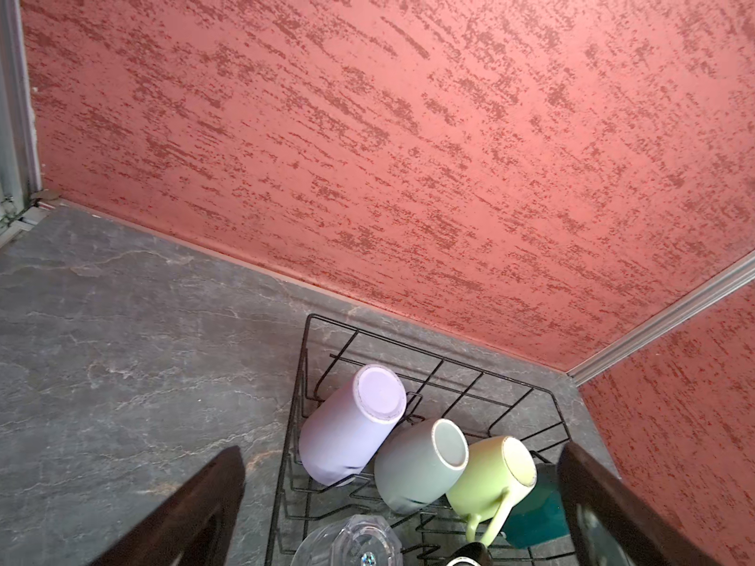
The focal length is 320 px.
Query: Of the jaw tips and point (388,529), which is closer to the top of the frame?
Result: The jaw tips.
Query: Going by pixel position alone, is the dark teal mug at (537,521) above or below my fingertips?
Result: Below.
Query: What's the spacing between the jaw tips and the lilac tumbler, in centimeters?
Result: 24.1 cm.
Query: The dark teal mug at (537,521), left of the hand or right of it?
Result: Right.
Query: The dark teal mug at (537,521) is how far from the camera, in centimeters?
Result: 41.8 cm.
